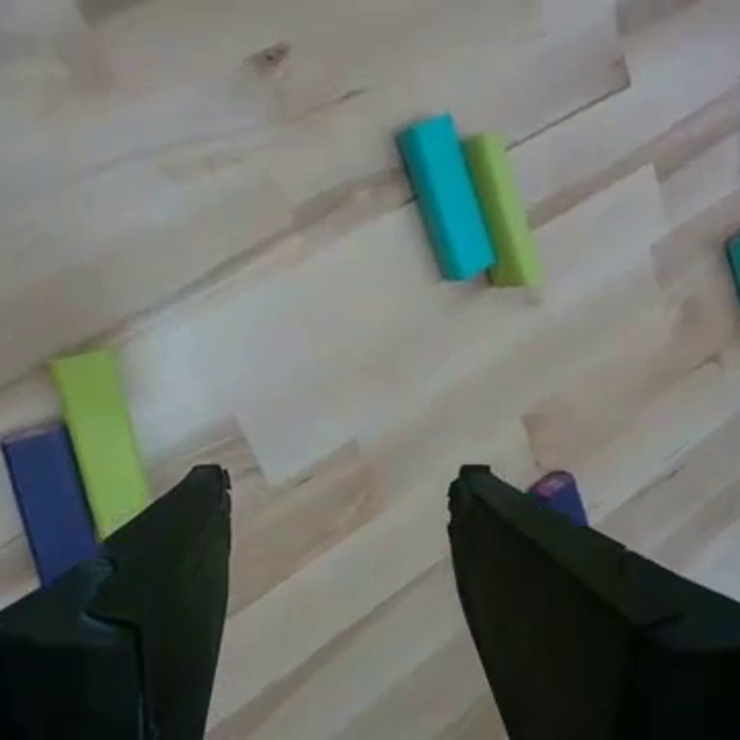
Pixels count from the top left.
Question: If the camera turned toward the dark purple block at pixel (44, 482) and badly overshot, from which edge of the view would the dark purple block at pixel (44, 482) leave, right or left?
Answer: Right.

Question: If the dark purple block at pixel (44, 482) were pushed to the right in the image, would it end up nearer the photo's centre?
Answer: Yes.

